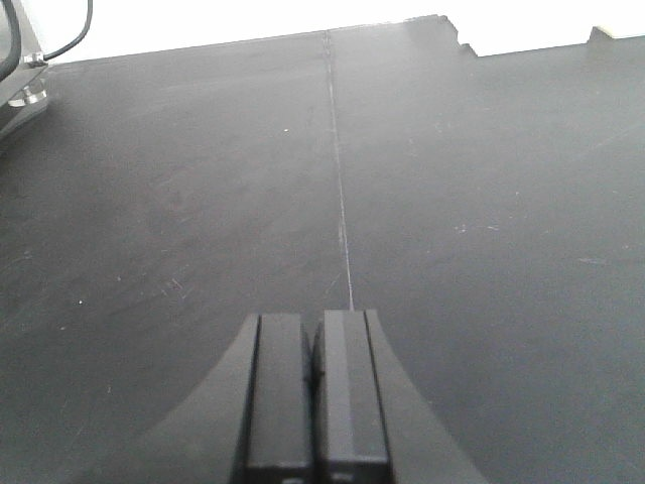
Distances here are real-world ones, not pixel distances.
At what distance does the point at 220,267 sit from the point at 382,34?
49.8 centimetres

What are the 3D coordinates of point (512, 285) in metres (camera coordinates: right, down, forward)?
(0.117, 0.038, 0.294)

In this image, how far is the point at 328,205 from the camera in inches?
15.12

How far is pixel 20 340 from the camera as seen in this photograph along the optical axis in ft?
1.019

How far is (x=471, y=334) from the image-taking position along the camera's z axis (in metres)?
0.270

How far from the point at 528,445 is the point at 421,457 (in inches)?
7.14

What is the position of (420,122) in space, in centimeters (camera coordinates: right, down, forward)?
(10.3, -9.4, 47.3)

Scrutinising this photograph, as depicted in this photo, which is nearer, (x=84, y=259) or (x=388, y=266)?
(x=388, y=266)

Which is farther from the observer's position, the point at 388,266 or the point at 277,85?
the point at 277,85

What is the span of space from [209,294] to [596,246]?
24.5cm

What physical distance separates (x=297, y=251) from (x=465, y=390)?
0.477 ft

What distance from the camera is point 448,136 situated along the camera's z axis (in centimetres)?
44.4

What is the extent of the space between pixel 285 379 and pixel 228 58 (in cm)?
68.1

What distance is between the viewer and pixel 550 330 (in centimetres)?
26.6

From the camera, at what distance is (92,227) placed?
1.326ft

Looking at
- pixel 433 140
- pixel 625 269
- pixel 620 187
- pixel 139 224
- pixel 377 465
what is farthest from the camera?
pixel 433 140

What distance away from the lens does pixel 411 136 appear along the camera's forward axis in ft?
1.486

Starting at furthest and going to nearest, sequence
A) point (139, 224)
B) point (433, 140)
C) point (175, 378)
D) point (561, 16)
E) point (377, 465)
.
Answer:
point (561, 16) > point (433, 140) > point (139, 224) > point (175, 378) > point (377, 465)

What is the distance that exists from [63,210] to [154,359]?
0.214 metres

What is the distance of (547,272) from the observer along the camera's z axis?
11.74 inches

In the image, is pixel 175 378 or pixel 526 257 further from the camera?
pixel 526 257

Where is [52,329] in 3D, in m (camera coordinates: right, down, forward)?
(-0.164, 0.068, 0.315)

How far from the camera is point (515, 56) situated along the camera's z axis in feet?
1.878
